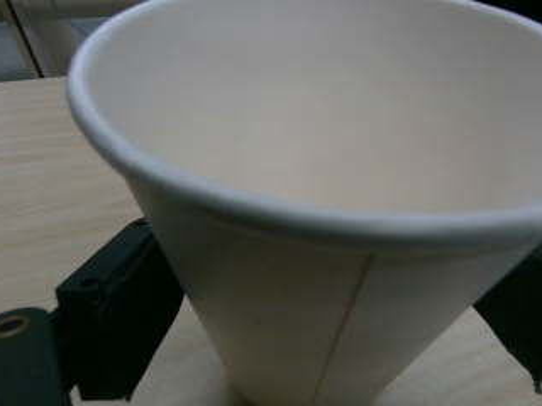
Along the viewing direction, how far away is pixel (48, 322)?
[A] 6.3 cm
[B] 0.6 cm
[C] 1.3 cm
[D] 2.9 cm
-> A
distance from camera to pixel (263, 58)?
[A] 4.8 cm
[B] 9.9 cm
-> B
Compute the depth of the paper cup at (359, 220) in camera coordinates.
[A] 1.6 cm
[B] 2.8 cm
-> B
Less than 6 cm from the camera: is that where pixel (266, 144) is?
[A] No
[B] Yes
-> A
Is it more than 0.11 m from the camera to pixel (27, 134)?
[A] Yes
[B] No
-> A
